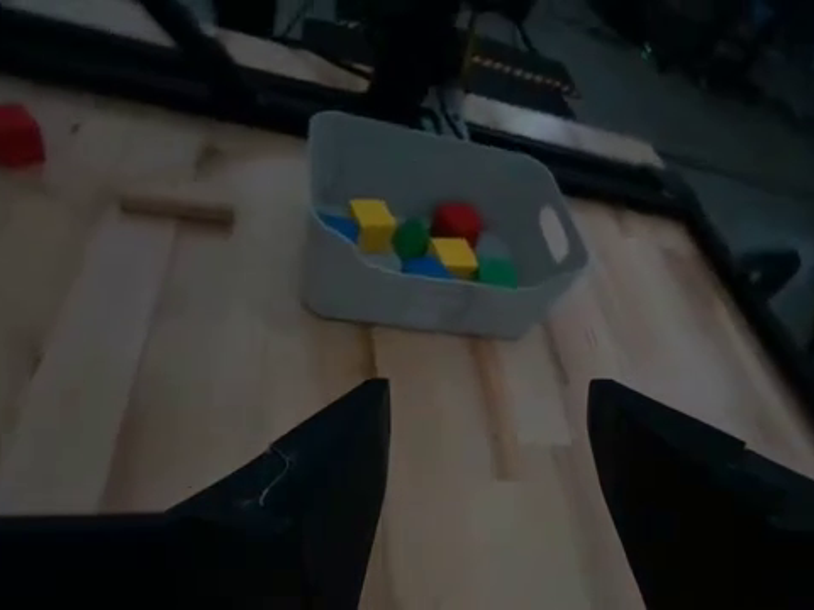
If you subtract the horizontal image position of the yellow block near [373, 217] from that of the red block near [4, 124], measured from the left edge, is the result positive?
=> no
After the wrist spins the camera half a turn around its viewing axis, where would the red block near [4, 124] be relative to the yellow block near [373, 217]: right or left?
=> right
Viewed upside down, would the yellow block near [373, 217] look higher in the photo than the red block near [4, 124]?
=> yes
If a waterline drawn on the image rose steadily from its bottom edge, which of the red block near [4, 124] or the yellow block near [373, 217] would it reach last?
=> the red block
